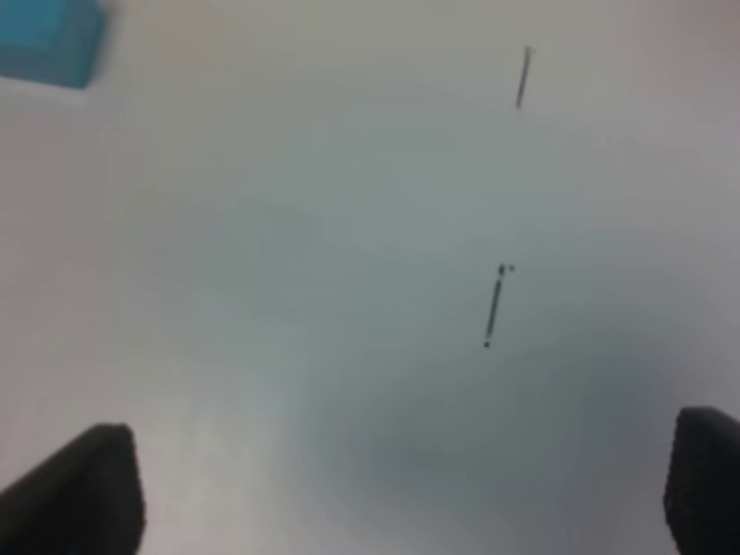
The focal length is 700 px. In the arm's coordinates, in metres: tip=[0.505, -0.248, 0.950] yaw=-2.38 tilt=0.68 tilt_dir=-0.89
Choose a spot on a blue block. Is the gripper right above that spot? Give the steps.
Blue block: pixel (50, 37)
Going straight down, the gripper lands at: (334, 471)
Error right in the image: about -0.125 m
Error up in the image: about 0.180 m
Image right, in the arm's axes = (cos(yaw), sin(yaw)) = (cos(-2.38), sin(-2.38)) = (-0.724, -0.690)
Image up, in the arm's axes = (-sin(yaw), cos(yaw)) = (0.690, -0.724)
Move = error right * image right + error up * image up = -0.125 * (-0.724, -0.690) + 0.180 * (0.690, -0.724) = (0.215, -0.044) m
New position = tip + move = (0.505, -0.248) + (0.215, -0.044) = (0.720, -0.292) m
Length of the move = sqrt(0.215^2 + (-0.044)^2) = 0.219 m
Lined up (within 0.02 m)? 0.219 >= 0.02, so no
